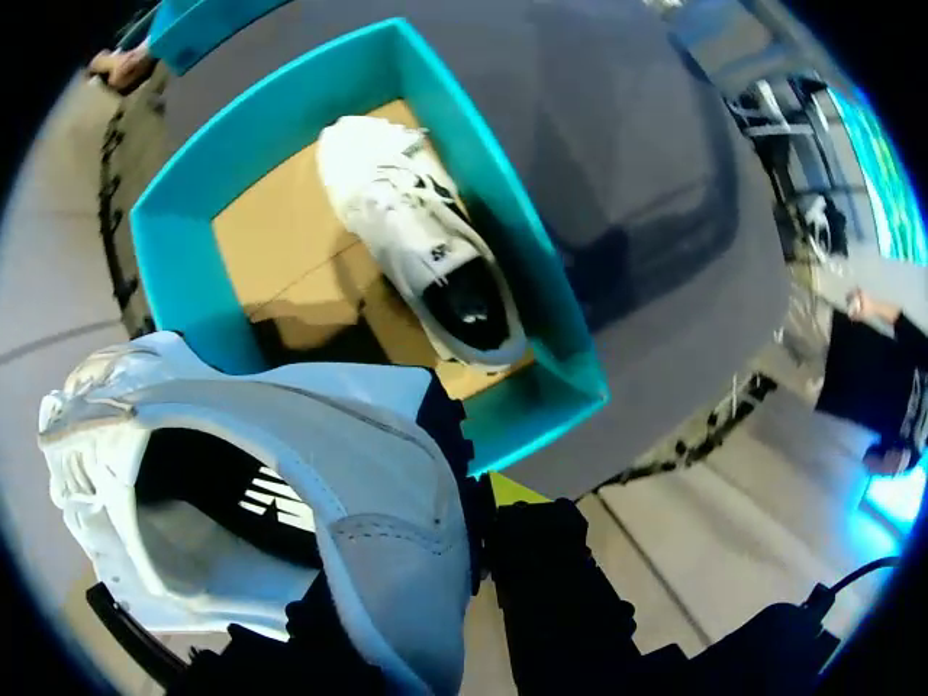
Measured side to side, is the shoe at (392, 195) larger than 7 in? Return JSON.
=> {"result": false}
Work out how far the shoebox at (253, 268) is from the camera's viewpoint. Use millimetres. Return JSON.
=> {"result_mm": 285}
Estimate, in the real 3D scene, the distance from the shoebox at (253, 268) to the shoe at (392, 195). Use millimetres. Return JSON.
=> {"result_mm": 202}
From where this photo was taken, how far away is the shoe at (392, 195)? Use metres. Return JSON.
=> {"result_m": 0.212}
